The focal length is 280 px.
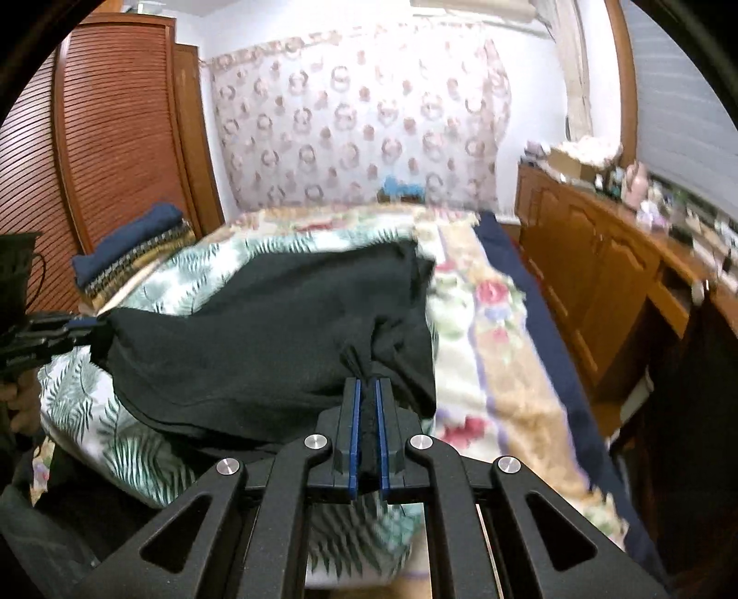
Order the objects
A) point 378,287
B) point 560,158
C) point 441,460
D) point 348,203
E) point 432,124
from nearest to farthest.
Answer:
point 441,460 < point 378,287 < point 560,158 < point 432,124 < point 348,203

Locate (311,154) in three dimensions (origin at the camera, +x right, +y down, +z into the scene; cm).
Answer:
(-40.3, -121.9, 190.4)

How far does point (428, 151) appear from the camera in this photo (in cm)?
178.9

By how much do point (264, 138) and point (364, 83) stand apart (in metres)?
0.874

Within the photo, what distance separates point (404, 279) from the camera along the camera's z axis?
0.329 metres

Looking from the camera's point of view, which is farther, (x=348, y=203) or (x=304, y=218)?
(x=348, y=203)

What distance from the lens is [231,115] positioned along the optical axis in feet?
5.609

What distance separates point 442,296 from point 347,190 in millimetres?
1592

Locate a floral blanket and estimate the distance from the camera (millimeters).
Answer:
[498,360], 606 millimeters

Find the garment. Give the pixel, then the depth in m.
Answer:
[276, 332], 0.275 m

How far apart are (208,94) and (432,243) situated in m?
2.225

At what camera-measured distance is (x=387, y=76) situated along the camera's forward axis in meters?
1.479

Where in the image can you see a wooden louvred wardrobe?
(115, 138)

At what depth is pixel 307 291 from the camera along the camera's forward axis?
329 mm

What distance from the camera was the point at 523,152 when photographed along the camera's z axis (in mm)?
1648

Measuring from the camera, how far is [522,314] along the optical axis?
2.373 ft

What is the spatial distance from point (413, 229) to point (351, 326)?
1060mm

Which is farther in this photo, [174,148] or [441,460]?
[174,148]

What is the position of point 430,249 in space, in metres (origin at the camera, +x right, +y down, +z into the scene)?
(0.251, -0.252, 1.070)

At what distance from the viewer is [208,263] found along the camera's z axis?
523 millimetres
